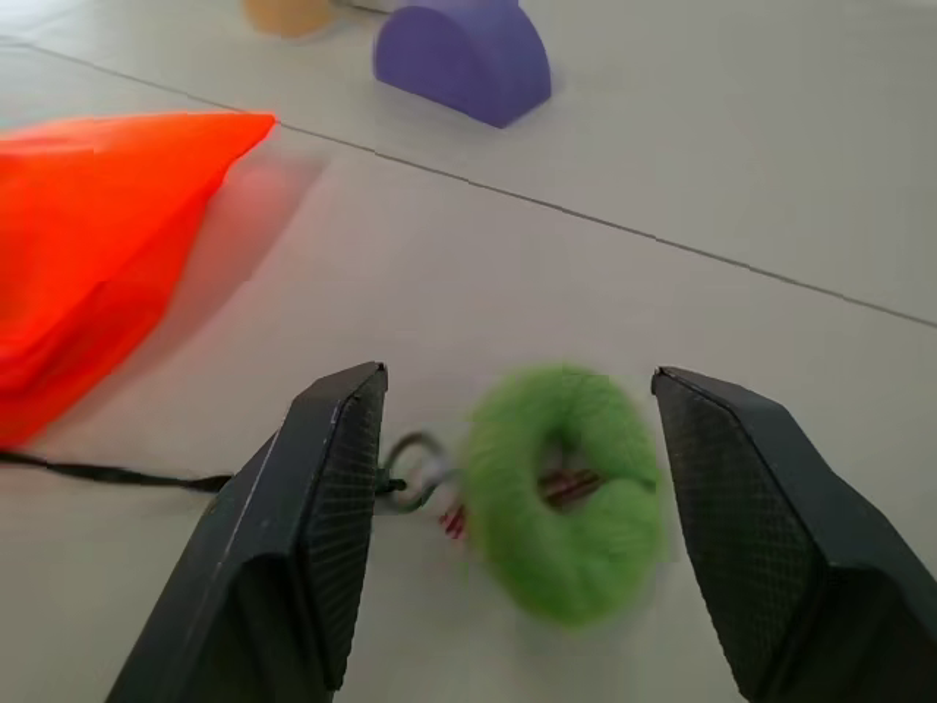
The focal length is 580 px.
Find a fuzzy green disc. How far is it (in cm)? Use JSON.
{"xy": [571, 567], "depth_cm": 12.7}
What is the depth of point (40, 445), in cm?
17.4
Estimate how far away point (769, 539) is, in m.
0.07
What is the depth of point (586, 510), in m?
0.14
